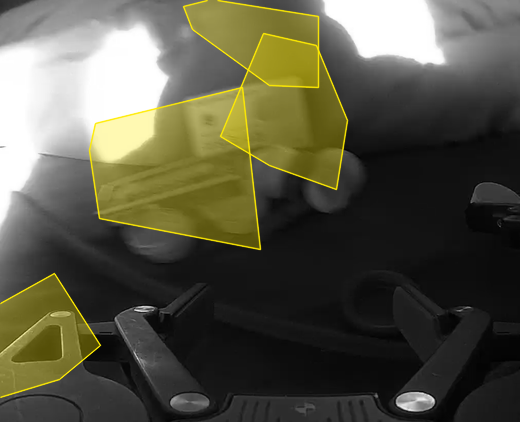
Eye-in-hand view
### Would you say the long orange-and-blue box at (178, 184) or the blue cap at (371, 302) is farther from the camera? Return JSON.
{"result": "long orange-and-blue box"}

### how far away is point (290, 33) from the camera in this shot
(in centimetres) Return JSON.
{"result_cm": 33.5}

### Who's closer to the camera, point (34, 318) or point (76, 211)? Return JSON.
{"result": "point (34, 318)"}

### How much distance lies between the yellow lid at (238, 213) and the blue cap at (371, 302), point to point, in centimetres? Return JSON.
{"result_cm": 11.4}

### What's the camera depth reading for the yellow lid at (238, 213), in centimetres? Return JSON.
{"result_cm": 27.2}

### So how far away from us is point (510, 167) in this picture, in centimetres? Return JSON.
{"result_cm": 29.5}

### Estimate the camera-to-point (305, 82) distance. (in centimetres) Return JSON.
{"result_cm": 32.6}

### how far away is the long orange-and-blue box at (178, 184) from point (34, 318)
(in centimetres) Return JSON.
{"result_cm": 14.1}

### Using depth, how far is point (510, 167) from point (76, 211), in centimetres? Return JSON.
{"result_cm": 39.5}

